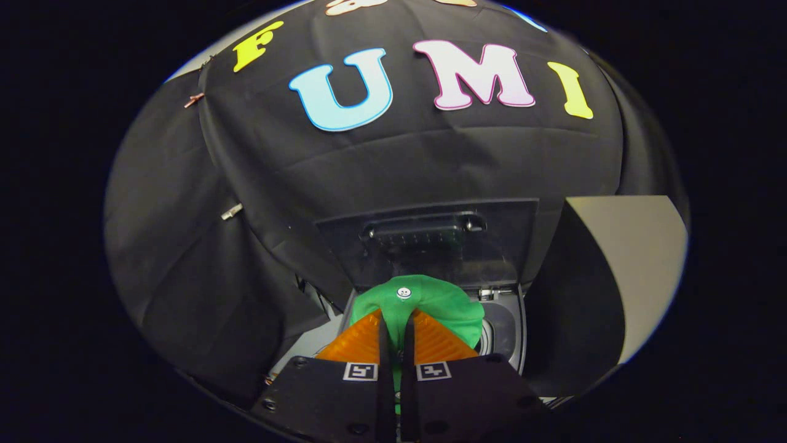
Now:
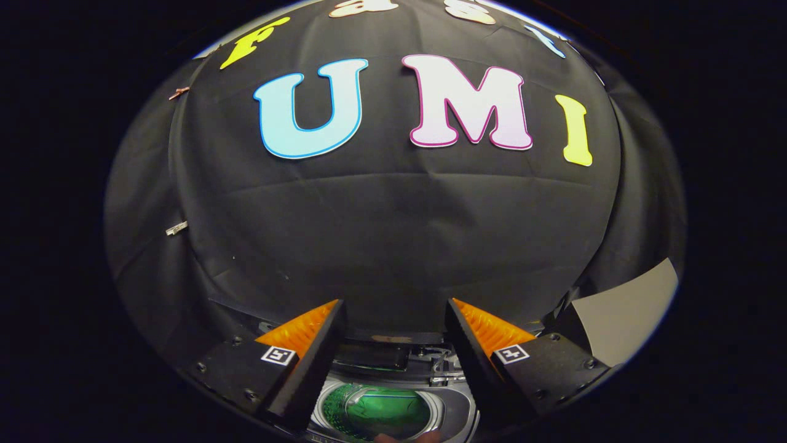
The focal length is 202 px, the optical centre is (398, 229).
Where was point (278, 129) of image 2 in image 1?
[322, 109]
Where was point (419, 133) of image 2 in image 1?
[440, 100]
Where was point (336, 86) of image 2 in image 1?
[363, 71]
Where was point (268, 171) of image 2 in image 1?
[319, 143]
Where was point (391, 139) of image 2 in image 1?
[420, 106]
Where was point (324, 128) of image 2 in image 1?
[363, 103]
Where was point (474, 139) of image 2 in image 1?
[486, 101]
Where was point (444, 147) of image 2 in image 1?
[463, 108]
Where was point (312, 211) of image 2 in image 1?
[364, 170]
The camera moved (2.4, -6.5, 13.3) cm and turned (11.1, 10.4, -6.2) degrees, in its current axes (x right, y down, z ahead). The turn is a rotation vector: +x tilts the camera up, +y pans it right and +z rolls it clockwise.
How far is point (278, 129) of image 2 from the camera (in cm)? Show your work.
Match in image 1: (322, 109)
Lens distortion: too large to triangulate
Depth ≈ 39.7 cm
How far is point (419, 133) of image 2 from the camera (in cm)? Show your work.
Match in image 1: (440, 100)
Lens distortion: too large to triangulate
Depth ≈ 42.6 cm
